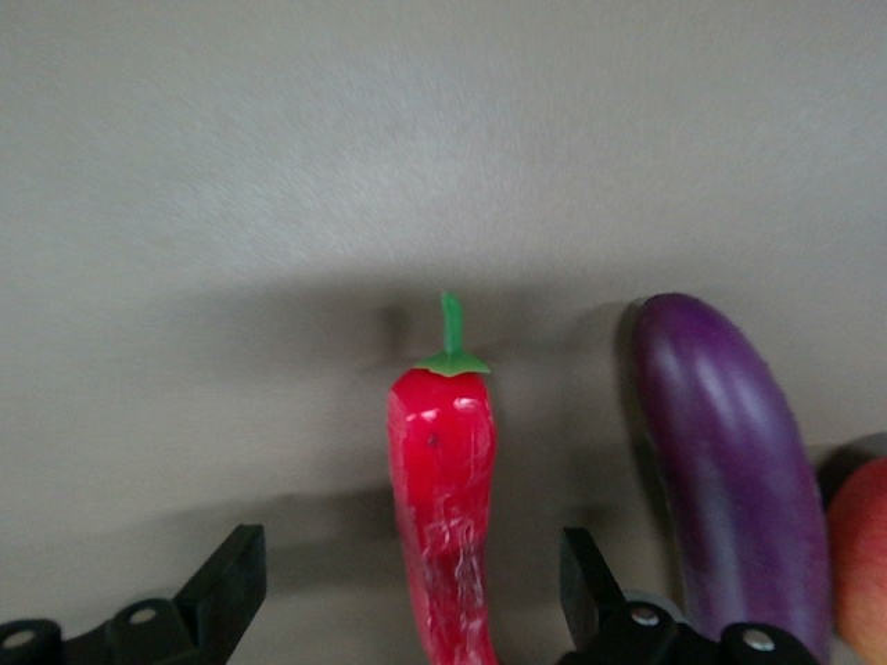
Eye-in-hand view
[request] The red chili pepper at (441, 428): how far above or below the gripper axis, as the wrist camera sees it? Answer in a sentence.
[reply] The up/down offset of the red chili pepper from the tool axis, in the gripper frame, is 41mm up.
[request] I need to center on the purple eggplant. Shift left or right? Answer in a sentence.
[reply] With the gripper as reference, the purple eggplant sits to the right.
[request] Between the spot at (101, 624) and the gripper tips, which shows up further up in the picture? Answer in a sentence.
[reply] The gripper tips are further up in the picture.
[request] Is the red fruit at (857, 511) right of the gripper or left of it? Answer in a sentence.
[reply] Relative to the end effector, the red fruit at (857, 511) falls on the right.
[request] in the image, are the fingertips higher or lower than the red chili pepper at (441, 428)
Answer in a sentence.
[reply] The fingertips are lower in the image.
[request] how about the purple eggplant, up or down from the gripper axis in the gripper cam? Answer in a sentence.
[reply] To be aimed dead at the purple eggplant, I should move in my camera view up.
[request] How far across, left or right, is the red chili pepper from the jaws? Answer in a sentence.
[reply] The sideways correction needed to align the end effector with the red chili pepper is 9mm to the right.
